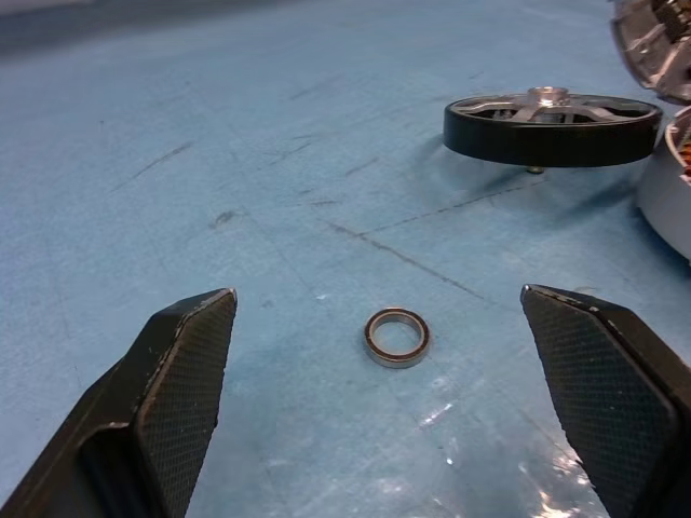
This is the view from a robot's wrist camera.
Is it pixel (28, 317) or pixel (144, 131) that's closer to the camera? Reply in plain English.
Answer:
Weighing pixel (28, 317) against pixel (144, 131) for camera distance, the nearer is pixel (28, 317).
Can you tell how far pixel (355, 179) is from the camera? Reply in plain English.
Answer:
From where the picture was taken, pixel (355, 179) is about 20.3 centimetres away.
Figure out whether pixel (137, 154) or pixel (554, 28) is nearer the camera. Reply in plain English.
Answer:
From the camera's viewpoint, the closer of pixel (554, 28) and pixel (137, 154) is pixel (137, 154).
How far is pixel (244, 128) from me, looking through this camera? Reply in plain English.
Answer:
The z-distance from the camera to pixel (244, 128) is 24.4 centimetres.
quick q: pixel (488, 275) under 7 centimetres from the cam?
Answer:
no
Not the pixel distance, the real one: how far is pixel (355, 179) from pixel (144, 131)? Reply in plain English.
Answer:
The distance separating pixel (355, 179) and pixel (144, 131) is roughly 13.7 centimetres.
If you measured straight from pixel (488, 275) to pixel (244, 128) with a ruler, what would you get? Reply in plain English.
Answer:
Pixel (244, 128) lies at a distance from pixel (488, 275) of about 16.3 centimetres.
